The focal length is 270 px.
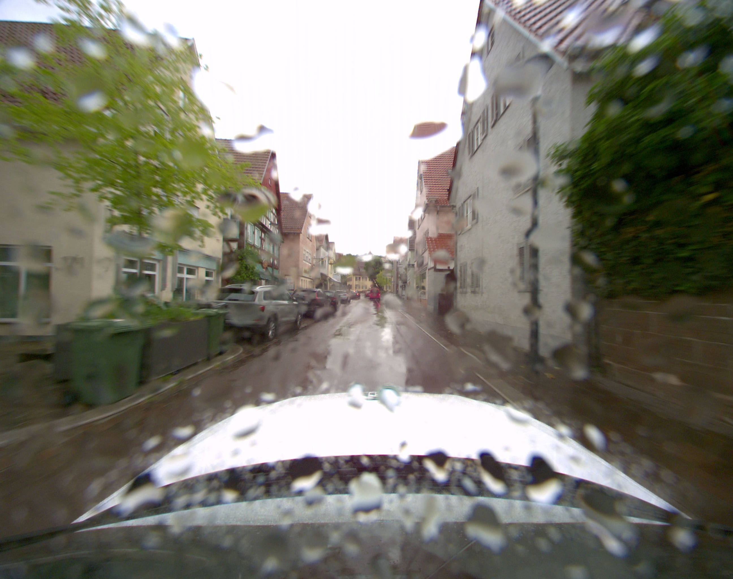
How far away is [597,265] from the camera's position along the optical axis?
452cm

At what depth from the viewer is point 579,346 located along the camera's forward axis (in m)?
5.24

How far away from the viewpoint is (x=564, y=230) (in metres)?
5.33

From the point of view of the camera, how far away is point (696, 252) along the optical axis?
309 cm

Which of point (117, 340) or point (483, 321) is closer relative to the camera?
point (117, 340)

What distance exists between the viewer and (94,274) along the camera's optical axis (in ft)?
24.9

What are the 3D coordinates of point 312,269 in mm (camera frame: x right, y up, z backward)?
(-7757, 2341, -35782)

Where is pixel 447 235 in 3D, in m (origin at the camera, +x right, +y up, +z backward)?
(5.41, 3.65, -19.49)

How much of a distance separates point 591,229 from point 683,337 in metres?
1.80

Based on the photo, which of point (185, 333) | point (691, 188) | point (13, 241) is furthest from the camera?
point (13, 241)

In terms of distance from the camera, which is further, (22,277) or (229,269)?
(229,269)

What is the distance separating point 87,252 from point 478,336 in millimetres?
11714

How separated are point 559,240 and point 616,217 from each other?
1586 millimetres

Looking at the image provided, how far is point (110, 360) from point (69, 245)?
6550mm

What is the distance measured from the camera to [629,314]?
13.5 ft

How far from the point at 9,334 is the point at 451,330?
42.1 feet

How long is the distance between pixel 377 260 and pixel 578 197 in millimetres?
67688

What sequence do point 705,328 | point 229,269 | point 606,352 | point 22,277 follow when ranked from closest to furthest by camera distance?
1. point 705,328
2. point 606,352
3. point 22,277
4. point 229,269

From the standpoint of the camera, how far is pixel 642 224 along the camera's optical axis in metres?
3.60

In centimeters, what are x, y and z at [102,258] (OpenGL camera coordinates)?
(-766, 82, -781)

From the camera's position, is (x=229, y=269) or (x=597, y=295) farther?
(x=229, y=269)

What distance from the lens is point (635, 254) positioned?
3.77 metres

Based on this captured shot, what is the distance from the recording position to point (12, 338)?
7258mm
